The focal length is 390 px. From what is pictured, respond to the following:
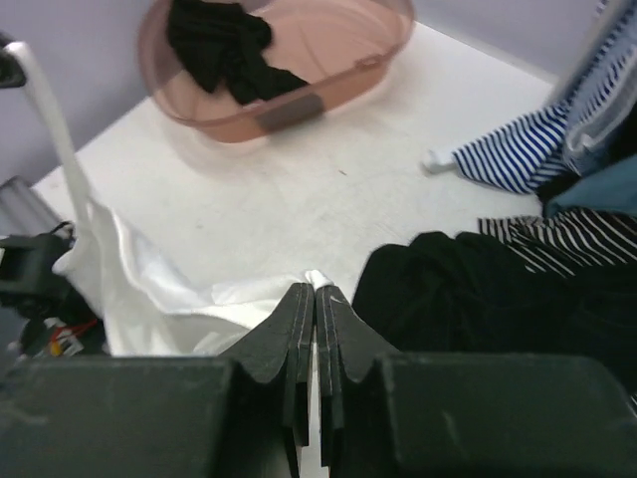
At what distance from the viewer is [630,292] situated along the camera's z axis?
35.4cm

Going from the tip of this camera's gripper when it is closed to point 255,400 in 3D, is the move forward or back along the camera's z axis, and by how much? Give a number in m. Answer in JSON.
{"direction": "back", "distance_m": 0.106}

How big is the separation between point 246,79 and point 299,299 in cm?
60.7

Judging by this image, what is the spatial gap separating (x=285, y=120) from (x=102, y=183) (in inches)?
12.33

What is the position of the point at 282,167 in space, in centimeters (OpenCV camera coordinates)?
(-5.4, -10.9, 61.2)

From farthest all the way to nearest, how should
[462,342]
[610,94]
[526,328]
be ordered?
[462,342]
[526,328]
[610,94]

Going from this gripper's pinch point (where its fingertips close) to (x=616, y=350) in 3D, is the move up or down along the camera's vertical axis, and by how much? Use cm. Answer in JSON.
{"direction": "down", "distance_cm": 7.2}

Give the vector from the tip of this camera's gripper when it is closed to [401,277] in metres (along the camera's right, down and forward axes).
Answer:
(0.113, 0.032, 0.356)

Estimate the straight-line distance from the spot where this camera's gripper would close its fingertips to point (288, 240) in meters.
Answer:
0.409

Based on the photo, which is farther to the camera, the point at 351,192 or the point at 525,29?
the point at 525,29

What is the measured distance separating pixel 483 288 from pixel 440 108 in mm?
337

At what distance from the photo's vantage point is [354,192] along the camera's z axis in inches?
22.88

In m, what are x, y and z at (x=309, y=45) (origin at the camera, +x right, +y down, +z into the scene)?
(-0.014, -0.356, 0.721)

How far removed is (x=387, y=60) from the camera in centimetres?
55.9

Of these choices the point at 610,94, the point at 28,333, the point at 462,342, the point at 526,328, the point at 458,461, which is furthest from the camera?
the point at 28,333

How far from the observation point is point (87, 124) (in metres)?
0.693

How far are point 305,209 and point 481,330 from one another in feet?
0.940

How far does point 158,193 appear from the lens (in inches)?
24.03

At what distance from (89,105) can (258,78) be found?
0.306 m

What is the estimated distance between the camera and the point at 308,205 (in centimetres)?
57.8

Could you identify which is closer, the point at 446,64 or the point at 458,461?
the point at 458,461

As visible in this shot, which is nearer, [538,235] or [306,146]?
[538,235]

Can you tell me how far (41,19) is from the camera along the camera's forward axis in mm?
553

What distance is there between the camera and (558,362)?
0.107 ft

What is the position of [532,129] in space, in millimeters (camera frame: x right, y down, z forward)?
(303, -151, 544)

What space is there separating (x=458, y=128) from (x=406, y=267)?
26.2cm

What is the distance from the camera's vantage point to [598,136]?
34.4cm
